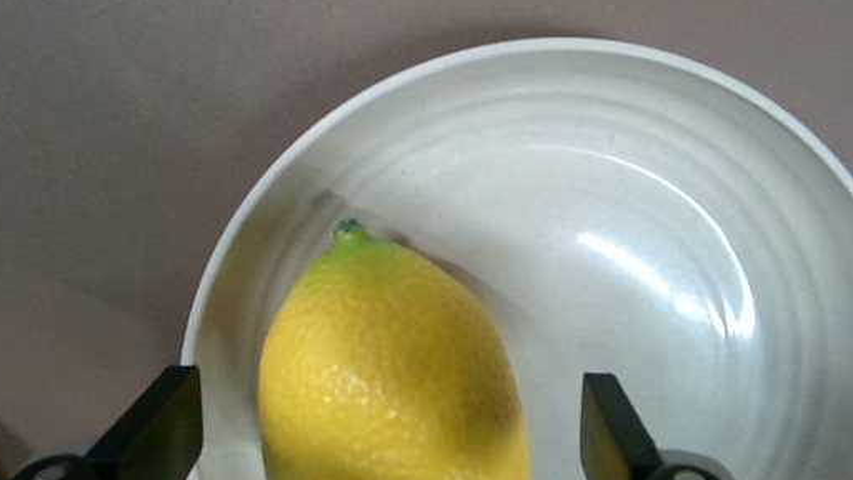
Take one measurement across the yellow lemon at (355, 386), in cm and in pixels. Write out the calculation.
Physical span: about 5.9 cm
Edges: (259, 386), (517, 386)
Apparent span = 517 - 259 = 258 px
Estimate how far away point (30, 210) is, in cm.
18.6
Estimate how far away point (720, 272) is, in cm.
18.6
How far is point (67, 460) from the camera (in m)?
0.11
